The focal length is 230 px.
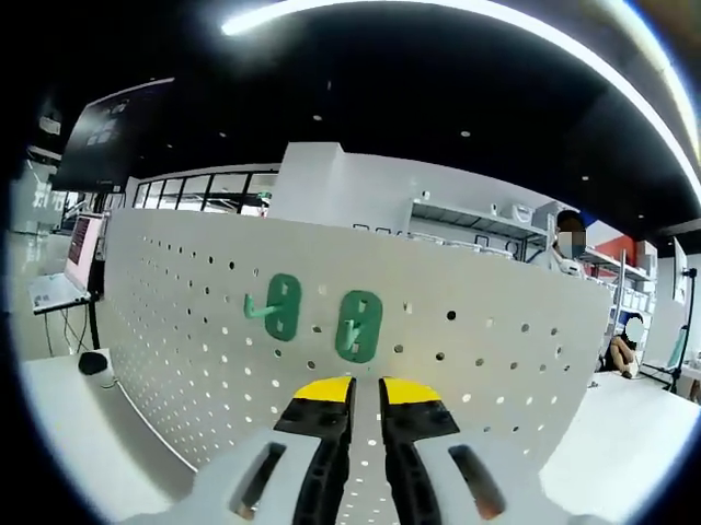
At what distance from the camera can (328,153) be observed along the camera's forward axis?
103.38 inches

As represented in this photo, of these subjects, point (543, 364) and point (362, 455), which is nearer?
point (543, 364)

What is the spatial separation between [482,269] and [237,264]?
6.49 inches

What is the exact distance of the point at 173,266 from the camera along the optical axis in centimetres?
17.2

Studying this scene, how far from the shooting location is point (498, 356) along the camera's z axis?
0.12 m

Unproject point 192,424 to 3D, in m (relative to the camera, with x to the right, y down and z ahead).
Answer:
(-0.198, 0.184, 0.169)

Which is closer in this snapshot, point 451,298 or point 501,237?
point 451,298

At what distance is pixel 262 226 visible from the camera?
150 millimetres

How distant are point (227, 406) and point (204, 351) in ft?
0.18

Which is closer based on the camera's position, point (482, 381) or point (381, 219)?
point (482, 381)

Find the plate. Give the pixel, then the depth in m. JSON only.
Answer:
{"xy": [197, 328], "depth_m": 0.162}

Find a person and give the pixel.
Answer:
(570,235)

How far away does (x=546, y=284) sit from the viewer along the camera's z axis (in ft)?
0.37

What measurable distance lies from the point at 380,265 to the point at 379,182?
9.006 feet

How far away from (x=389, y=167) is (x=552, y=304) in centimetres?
285.1

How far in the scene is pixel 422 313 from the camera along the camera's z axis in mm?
128

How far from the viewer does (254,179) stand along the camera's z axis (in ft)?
11.76

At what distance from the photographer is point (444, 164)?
8.684 feet

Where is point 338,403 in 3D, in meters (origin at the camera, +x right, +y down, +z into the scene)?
(-0.008, 0.051, 0.077)
